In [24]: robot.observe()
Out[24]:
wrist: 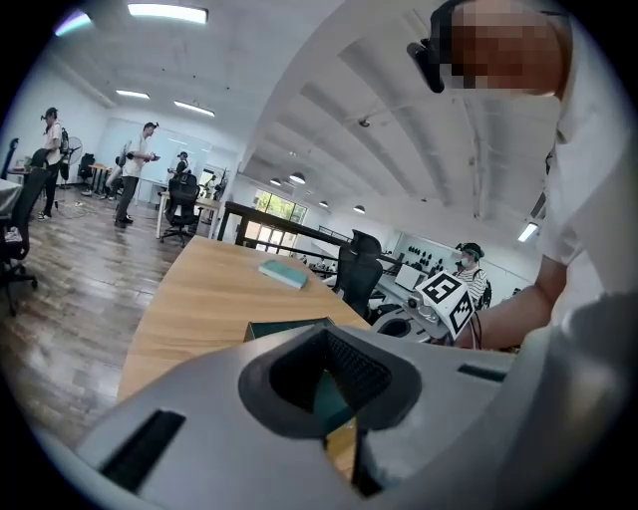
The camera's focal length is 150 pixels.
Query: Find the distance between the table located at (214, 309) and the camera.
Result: About 0.38 m
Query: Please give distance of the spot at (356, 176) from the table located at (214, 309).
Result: About 6.28 m
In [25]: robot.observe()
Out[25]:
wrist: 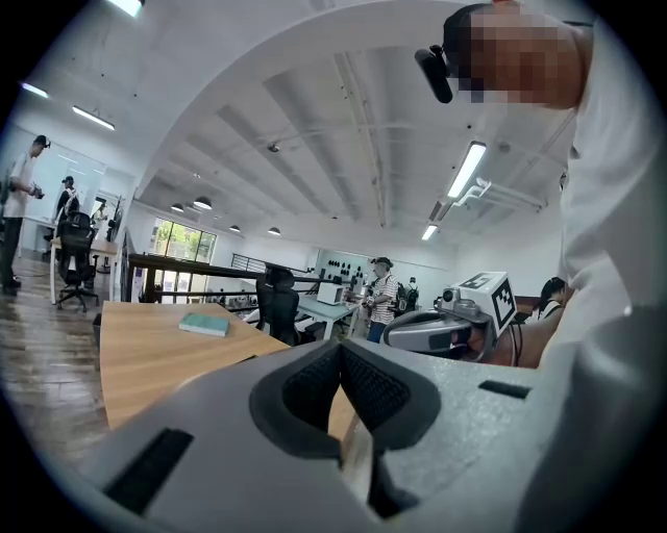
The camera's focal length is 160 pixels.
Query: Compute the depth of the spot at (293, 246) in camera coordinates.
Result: About 6.05 m
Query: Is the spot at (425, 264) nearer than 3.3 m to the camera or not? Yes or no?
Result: No
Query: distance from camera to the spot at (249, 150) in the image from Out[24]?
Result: About 2.93 m
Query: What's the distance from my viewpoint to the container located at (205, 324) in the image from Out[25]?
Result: About 0.65 m
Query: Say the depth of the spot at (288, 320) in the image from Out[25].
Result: About 1.21 m
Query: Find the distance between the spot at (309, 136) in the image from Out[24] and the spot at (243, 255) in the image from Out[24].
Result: About 4.59 m
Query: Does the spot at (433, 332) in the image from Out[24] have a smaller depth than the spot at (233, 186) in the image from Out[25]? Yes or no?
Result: Yes
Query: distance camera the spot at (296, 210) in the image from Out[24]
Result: About 6.58 m
